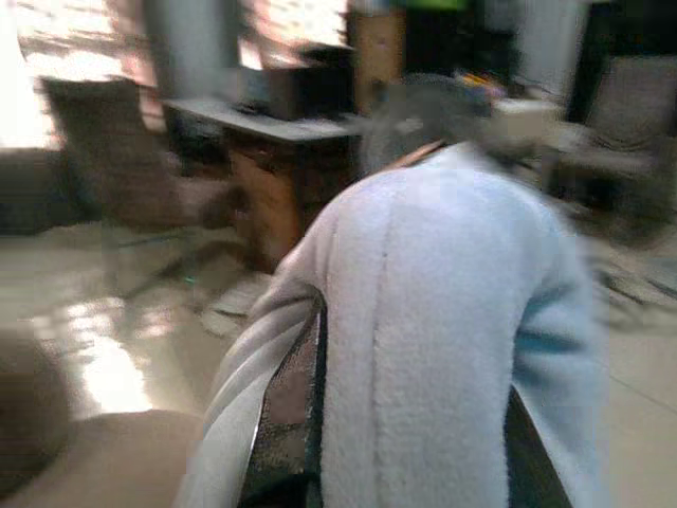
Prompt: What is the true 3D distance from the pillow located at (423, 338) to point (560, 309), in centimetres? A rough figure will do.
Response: 5 cm

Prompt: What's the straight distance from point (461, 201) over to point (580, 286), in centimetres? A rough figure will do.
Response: 5 cm

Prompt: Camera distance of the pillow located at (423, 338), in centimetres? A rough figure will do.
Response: 6 cm

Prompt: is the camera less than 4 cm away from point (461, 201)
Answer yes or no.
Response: No

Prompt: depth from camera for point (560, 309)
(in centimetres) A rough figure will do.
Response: 10 cm

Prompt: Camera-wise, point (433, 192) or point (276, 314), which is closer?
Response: Point (433, 192)

